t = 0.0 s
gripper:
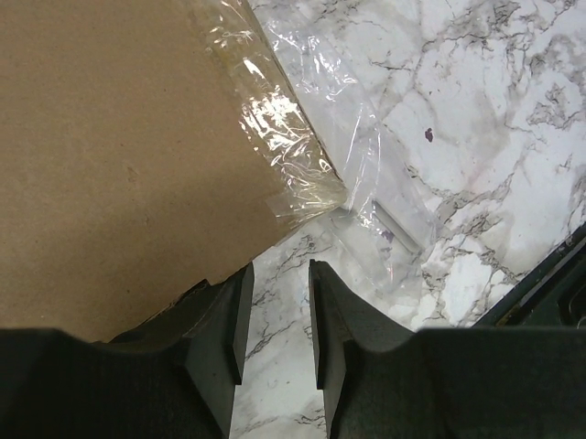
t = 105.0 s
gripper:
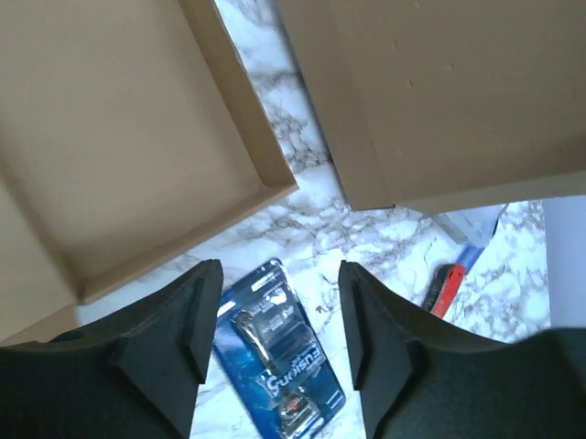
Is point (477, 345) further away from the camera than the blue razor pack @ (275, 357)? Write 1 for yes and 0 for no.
0

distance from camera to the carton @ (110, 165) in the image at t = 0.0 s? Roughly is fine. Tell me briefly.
Looks like 11cm.

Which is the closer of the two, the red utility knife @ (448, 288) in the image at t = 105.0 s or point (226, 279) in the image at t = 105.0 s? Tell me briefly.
It looks like point (226, 279) in the image at t = 105.0 s is nearer.

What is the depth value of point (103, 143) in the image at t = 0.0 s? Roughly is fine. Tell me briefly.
About 11cm.

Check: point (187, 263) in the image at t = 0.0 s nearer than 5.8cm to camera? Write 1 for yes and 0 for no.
0

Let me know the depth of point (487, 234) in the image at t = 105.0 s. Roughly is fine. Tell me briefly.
I'd say 52cm.

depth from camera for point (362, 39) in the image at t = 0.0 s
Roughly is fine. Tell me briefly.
Around 22cm.

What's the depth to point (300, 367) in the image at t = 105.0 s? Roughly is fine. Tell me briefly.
Looks like 36cm.

